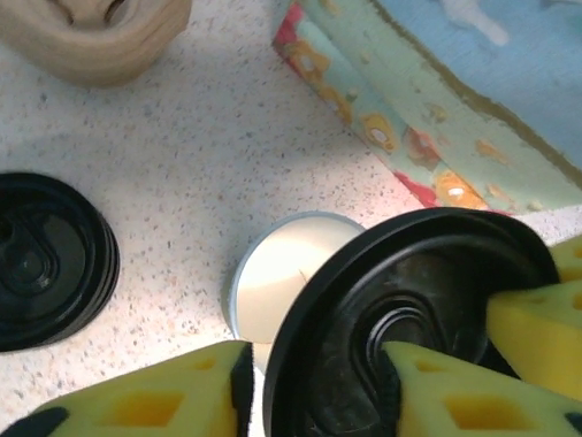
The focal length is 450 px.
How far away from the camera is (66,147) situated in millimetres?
292

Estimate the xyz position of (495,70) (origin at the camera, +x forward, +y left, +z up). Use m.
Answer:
(0.211, -0.100, 0.072)

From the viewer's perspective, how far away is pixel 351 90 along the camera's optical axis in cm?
31.5

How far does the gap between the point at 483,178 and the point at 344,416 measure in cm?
21.3

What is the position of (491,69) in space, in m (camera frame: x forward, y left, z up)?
(0.212, -0.098, 0.073)

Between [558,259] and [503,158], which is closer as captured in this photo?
[558,259]

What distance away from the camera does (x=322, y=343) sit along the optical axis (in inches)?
4.16

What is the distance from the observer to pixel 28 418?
0.210 feet

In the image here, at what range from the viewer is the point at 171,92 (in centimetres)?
31.7

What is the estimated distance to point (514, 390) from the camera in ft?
0.223

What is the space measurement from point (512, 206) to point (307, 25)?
18.4 centimetres

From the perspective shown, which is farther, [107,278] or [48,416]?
[107,278]

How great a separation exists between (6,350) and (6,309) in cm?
2.6

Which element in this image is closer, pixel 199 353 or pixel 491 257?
pixel 199 353

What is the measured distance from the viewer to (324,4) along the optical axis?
10.59 inches

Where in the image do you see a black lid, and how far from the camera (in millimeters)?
[400, 327], 125 millimeters

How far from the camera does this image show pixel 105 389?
0.071 m

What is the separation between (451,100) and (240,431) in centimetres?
21.6
